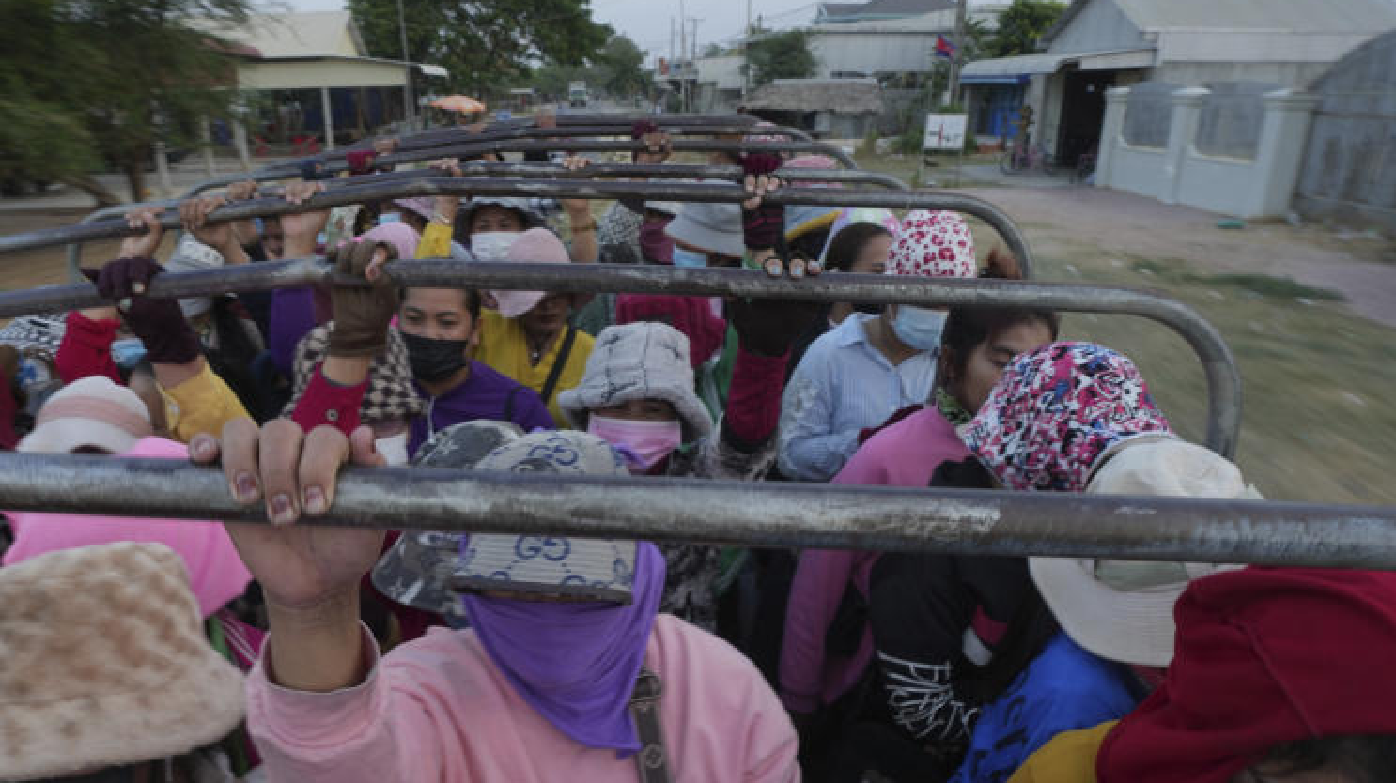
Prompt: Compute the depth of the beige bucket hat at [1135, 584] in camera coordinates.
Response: Estimated at 1202 millimeters.

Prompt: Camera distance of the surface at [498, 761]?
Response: The depth is 1155 millimeters.

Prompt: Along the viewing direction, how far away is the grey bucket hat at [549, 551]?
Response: It's about 1113 millimeters away.

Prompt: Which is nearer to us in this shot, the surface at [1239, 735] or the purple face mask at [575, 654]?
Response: It looks like the surface at [1239, 735] is nearer.

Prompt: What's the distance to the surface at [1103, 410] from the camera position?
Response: Roughly 1331 millimeters.

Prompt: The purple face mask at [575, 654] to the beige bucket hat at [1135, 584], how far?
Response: 633 millimeters

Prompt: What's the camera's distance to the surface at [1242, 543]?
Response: Roughly 679 millimeters.

